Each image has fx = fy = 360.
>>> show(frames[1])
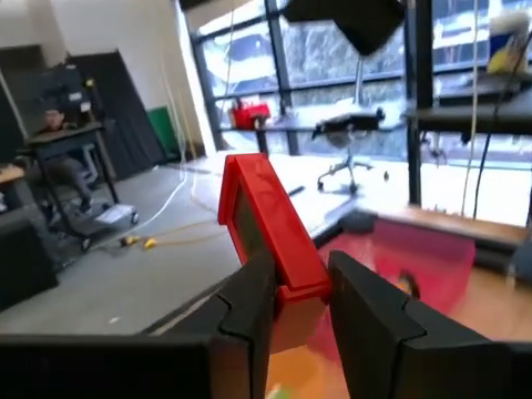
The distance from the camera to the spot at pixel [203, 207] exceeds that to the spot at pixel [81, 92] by 0.5 metres.
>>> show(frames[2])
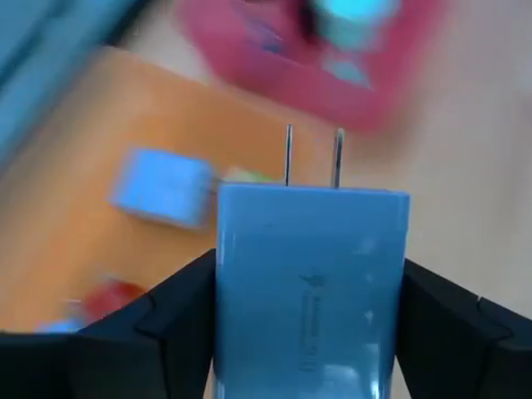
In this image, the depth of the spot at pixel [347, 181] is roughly 0.3 metres.
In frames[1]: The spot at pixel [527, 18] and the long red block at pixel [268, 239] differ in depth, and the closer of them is the long red block at pixel [268, 239].
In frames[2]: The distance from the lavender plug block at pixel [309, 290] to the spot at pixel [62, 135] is 0.3 metres.
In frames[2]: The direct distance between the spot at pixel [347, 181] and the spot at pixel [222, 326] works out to 0.2 metres.
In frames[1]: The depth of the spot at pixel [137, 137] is 5.2 metres.
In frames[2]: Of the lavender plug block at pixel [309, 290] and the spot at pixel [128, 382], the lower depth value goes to the spot at pixel [128, 382].
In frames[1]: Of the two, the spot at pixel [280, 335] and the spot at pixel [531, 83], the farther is the spot at pixel [531, 83].
